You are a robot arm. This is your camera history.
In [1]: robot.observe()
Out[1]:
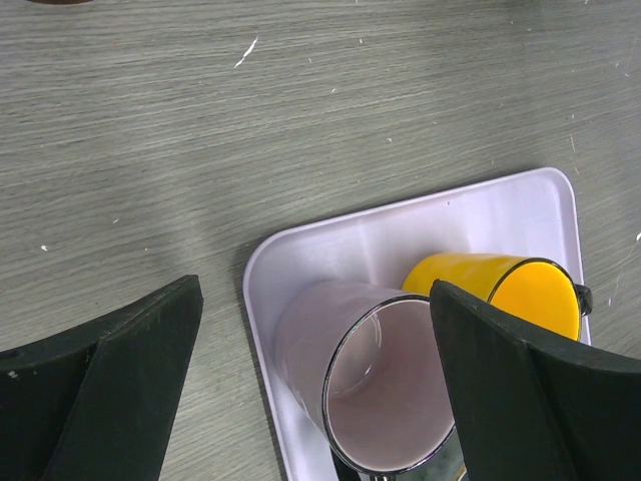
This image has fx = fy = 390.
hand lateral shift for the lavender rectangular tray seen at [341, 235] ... 0.6 inches right.
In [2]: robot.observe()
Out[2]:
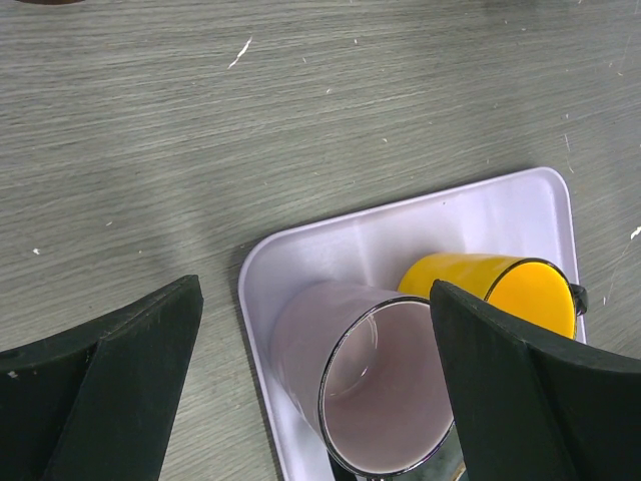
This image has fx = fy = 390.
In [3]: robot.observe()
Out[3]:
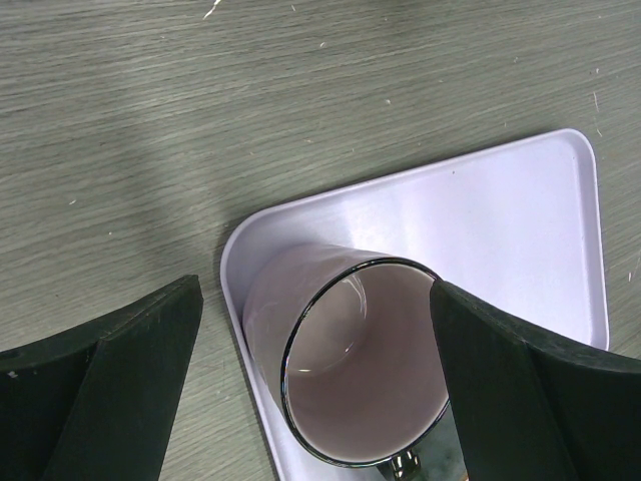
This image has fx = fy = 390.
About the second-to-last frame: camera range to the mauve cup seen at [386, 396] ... 9.6 inches.
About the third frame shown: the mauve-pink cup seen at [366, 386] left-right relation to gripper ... Right.
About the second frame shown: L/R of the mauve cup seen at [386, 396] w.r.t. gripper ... Right.
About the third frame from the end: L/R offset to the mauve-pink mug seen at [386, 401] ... 1.7 inches right.
